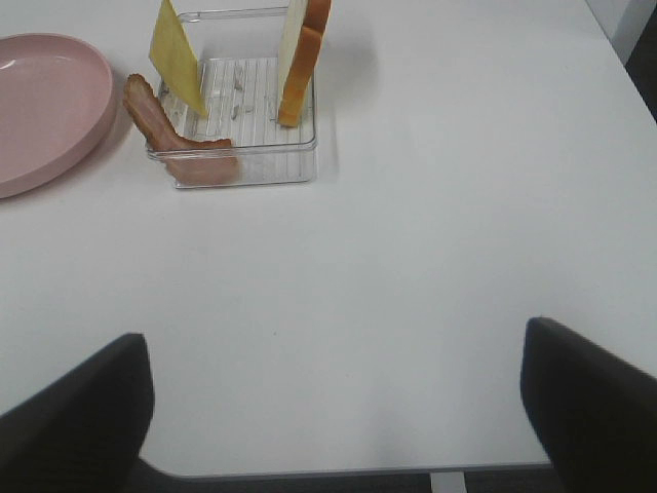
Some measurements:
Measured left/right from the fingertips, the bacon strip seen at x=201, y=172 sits 10 cm left.
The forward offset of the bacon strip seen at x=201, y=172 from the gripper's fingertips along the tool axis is 31 cm.
